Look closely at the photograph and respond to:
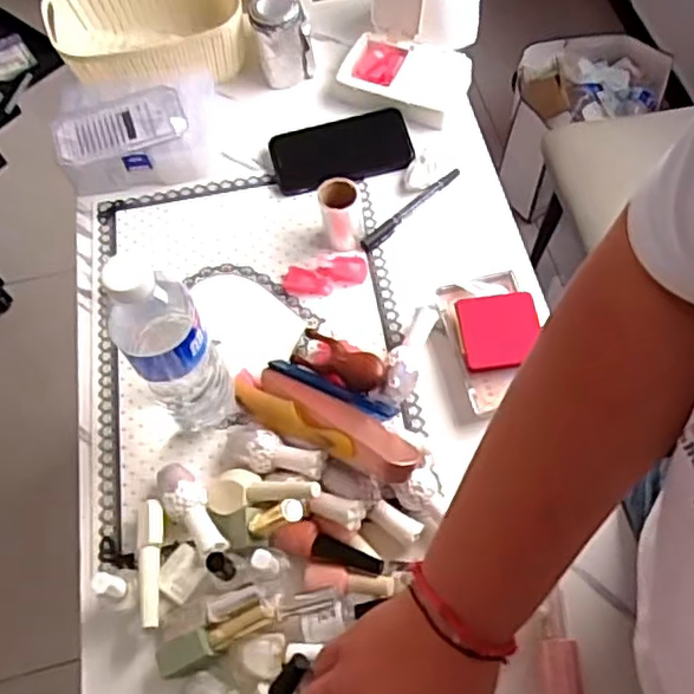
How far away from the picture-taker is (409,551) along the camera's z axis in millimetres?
614

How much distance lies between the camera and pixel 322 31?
0.94 metres

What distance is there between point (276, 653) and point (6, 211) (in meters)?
1.19

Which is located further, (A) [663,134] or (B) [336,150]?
(A) [663,134]

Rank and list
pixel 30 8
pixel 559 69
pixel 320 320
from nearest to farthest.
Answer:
pixel 320 320 < pixel 559 69 < pixel 30 8

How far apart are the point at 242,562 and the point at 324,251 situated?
12.35 inches

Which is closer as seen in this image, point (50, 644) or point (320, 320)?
point (320, 320)

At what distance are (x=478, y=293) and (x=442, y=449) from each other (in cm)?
15.2

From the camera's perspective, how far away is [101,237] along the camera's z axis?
79.0 centimetres

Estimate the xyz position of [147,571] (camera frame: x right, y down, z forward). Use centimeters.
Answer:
(-15.2, 17.0, 60.4)

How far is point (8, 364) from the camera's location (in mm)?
1675

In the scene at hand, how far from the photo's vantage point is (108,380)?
2.353ft

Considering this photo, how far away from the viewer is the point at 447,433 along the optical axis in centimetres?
65.7

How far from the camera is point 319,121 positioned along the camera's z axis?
0.85 m

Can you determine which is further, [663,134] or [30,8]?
[30,8]

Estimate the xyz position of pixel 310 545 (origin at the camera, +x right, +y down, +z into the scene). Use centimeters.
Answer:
(-2.8, 15.6, 61.4)

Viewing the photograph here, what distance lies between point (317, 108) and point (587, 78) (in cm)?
88.8

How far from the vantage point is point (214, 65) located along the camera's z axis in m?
0.83

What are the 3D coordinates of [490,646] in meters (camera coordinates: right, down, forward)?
(0.080, 0.165, 0.428)

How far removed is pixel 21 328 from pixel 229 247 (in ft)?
3.46

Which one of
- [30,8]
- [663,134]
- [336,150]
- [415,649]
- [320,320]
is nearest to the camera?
[415,649]

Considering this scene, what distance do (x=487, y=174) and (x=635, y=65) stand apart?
95.6 cm

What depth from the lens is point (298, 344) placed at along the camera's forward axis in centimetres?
70.6
